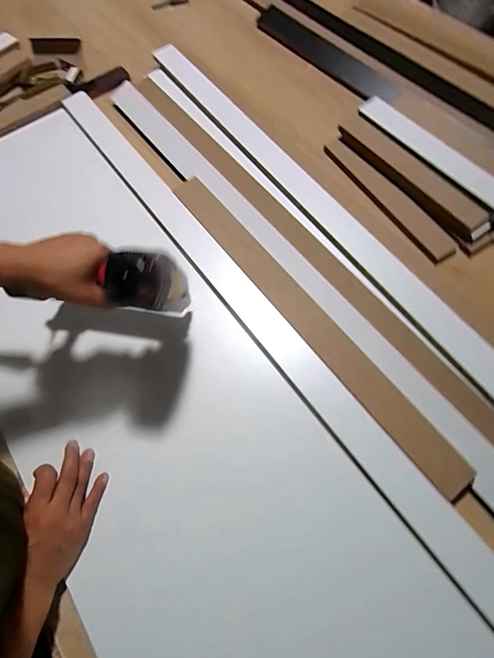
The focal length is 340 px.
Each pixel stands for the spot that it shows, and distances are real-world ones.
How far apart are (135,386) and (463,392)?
42.8cm

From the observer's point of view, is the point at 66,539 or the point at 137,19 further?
the point at 137,19

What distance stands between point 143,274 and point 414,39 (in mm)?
887

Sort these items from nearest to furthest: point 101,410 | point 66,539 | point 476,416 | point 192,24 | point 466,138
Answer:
point 66,539, point 476,416, point 101,410, point 466,138, point 192,24

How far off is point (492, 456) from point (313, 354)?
23.9cm

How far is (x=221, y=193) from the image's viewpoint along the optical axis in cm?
59.7

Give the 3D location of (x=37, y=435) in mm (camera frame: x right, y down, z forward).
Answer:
(-278, 142, 458)

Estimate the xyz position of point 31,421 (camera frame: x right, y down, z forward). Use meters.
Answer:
(-0.292, 0.126, 0.467)

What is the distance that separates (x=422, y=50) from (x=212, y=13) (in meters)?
0.52

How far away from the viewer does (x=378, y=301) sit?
505mm

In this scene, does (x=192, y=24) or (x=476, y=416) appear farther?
(x=192, y=24)

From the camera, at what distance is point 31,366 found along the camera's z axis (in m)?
0.50

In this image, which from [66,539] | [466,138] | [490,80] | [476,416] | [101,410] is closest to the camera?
[66,539]

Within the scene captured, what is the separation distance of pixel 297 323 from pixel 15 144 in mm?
700

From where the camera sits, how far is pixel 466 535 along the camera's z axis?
1.237 ft

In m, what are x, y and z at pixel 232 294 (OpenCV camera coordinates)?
(-0.022, -0.053, 0.523)

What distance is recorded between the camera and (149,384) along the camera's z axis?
481mm

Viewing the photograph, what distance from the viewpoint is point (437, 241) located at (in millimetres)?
547

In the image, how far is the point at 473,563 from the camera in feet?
1.20

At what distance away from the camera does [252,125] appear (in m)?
0.66

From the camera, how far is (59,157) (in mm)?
740

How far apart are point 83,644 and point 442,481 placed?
441mm
